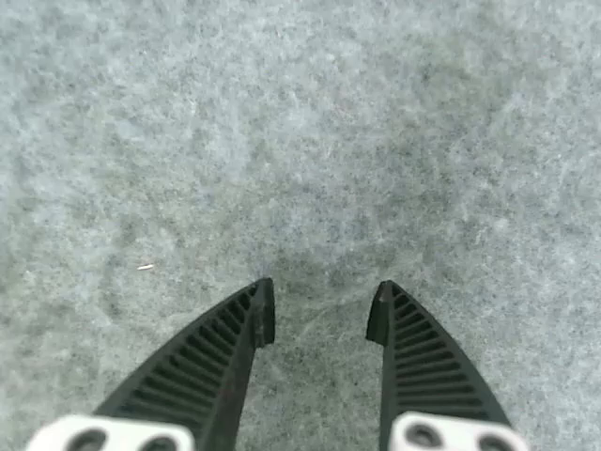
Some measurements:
Range to point column 315, row 165?
It's 14.1 centimeters away.
Camera-to-point column 416, row 17 range?
15.1 centimeters, roughly.
Depth ordering question: point column 221, row 327 in front of point column 414, row 210 relative to the camera? (Y/N)
Y
